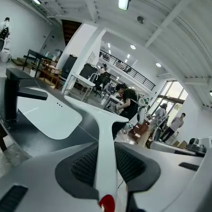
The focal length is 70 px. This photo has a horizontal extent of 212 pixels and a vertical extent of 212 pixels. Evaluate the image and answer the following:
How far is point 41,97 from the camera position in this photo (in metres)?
0.20

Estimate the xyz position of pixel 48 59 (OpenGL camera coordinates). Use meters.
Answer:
(-1.981, 1.604, -1.959)

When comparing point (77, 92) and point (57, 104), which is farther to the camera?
point (77, 92)

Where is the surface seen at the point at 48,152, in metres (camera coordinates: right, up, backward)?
(-0.178, -0.145, -0.180)

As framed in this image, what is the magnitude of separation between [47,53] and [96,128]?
3.08 metres

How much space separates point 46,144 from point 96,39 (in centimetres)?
273.0

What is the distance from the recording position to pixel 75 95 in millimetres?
2124

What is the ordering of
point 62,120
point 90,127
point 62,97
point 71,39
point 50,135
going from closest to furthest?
point 50,135 → point 62,120 → point 90,127 → point 62,97 → point 71,39

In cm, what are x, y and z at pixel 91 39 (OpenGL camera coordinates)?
(-43.5, 207.1, -183.7)

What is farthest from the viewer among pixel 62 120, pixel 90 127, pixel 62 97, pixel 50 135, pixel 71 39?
pixel 71 39

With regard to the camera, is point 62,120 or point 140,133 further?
point 140,133

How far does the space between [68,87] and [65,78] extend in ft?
1.89

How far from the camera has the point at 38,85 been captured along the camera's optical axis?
46.2 centimetres

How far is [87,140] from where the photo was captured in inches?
12.77

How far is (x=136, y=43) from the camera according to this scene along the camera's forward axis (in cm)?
179.3

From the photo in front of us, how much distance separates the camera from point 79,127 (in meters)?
0.38

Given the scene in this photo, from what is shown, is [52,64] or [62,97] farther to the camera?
[52,64]

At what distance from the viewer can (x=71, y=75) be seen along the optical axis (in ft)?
6.35

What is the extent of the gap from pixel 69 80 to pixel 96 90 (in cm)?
144.2

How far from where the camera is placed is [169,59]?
5.741ft

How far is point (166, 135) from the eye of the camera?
2.55 m

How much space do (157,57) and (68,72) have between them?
298.6 cm

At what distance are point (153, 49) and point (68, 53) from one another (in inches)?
114.43
